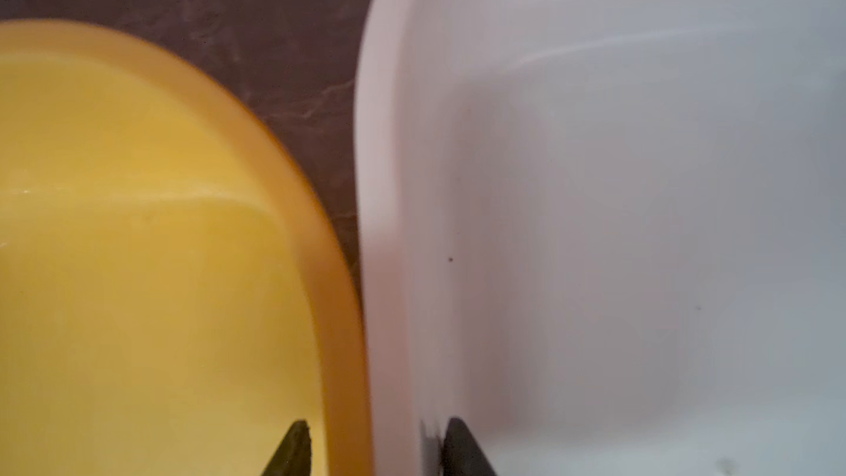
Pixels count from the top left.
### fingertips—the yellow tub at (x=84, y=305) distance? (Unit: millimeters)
92 mm, roughly.

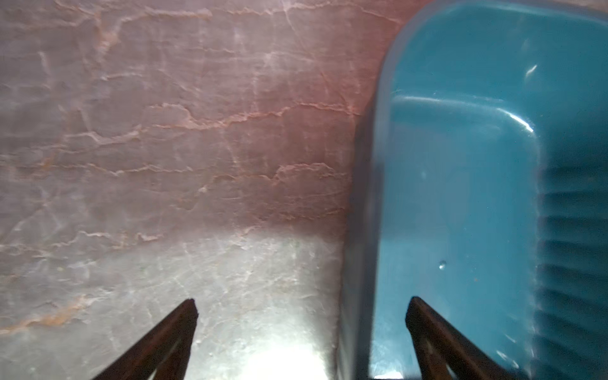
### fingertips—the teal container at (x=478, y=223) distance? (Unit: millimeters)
139 mm, roughly.

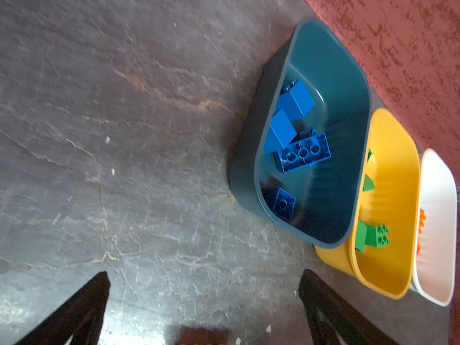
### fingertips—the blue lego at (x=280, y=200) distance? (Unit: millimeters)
180 mm, roughly.

